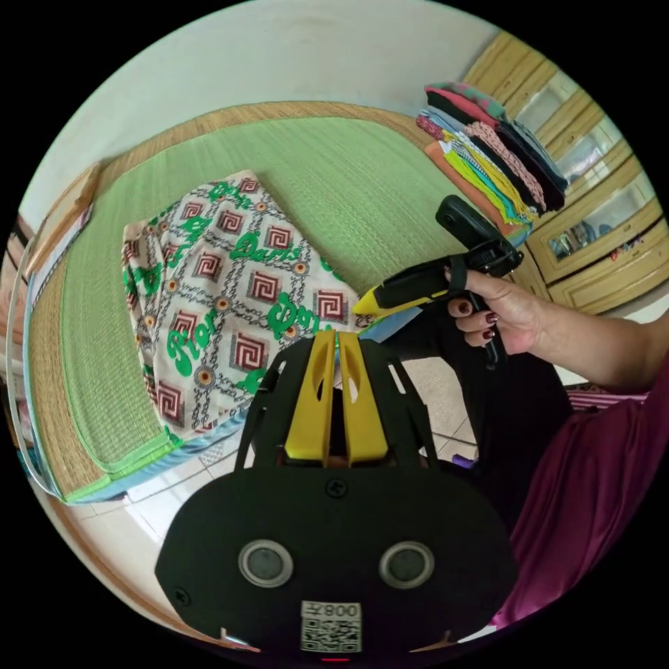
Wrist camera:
distance camera to the surface at (434, 477) ... 0.05 m
Euclidean the surface at (434, 477)–the surface at (295, 471) ... 0.04 m
line length the surface at (228, 419) to the surface at (202, 437) ... 0.05 m
depth to the surface at (228, 419) ... 0.25 m
true distance the surface at (315, 509) to the surface at (407, 495) ... 0.03 m
range to the surface at (407, 495) ... 0.04 m
